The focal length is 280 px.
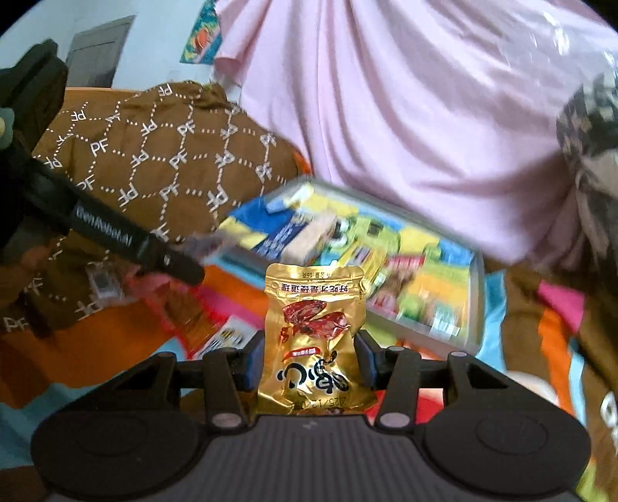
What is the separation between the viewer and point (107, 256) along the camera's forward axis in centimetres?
28.5

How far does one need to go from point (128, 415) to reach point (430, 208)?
0.531 metres

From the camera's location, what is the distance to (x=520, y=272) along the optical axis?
0.383 meters

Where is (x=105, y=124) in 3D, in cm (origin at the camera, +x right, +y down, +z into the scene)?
(-33.5, -23.4, 33.3)

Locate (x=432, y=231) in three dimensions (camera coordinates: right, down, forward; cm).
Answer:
(21.3, -6.4, 47.0)

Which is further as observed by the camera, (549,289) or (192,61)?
(192,61)

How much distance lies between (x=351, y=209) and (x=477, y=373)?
1.489ft

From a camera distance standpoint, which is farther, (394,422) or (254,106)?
(254,106)

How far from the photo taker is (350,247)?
41.3cm

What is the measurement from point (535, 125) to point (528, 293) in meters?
0.356

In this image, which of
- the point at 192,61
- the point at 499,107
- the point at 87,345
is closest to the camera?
the point at 87,345

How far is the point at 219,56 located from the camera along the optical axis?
1.744 ft

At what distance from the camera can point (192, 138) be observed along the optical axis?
410mm

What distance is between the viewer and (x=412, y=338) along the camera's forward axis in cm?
29.1

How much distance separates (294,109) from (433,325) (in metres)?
0.495

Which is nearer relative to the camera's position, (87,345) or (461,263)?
(87,345)

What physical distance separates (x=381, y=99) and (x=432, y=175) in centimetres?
18.7

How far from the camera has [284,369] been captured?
0.428ft

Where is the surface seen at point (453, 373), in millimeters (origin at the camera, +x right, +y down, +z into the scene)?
(42, 31, 73)

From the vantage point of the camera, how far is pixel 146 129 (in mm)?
390

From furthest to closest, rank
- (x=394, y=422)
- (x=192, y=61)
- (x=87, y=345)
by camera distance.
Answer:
(x=192, y=61) > (x=87, y=345) > (x=394, y=422)

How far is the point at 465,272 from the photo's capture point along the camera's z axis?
420mm

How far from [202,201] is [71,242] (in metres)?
0.194
